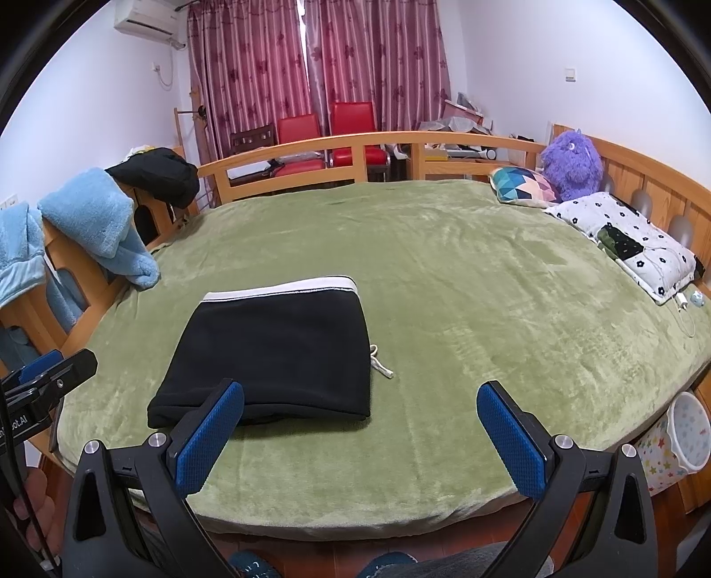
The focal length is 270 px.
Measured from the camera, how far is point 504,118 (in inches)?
61.44

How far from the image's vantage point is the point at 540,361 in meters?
0.370

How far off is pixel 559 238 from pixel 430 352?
689 millimetres

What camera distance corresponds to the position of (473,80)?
176.5 centimetres

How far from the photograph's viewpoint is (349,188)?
44.39 inches

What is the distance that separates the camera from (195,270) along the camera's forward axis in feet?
2.370

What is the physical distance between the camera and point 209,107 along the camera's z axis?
1809 millimetres

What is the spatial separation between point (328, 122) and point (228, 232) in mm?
1721

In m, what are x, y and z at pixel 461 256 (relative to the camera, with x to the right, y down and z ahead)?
(0.251, -0.115, 0.647)

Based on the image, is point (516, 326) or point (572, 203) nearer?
point (516, 326)

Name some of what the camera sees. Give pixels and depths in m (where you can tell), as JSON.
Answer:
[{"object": "pants", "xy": [276, 356], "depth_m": 0.376}, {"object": "star-patterned bin", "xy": [691, 429]}]

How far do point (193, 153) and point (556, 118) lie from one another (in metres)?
3.027

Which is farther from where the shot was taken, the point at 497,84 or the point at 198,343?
the point at 497,84

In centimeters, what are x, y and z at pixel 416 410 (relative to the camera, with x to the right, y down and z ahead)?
(7.3, 14.3, 34.1)

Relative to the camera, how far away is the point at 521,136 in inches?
54.26

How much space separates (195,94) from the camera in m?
1.710

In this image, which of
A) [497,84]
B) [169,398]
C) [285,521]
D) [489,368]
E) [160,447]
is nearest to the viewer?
[160,447]

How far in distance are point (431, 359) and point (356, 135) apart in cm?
103.8
